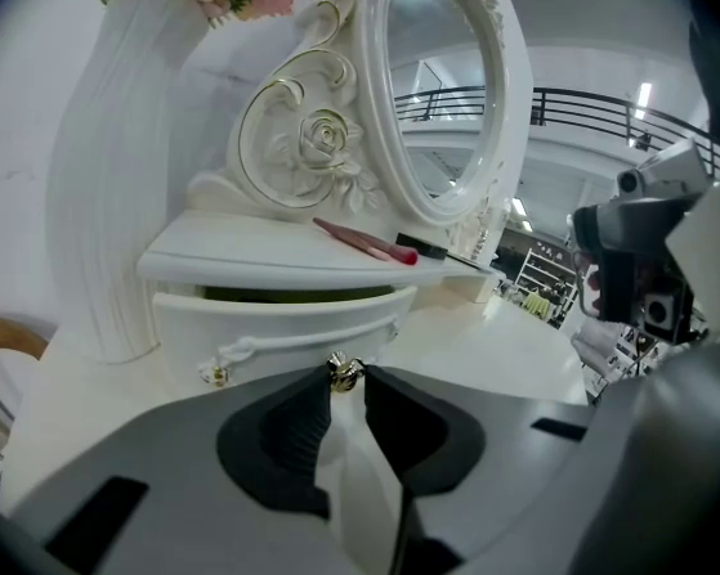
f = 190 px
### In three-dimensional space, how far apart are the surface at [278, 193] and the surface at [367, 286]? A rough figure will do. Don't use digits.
six inches

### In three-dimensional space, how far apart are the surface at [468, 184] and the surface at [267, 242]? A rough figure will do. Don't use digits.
twenty-one inches

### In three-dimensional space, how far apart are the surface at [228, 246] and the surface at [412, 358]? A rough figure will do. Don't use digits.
eight inches

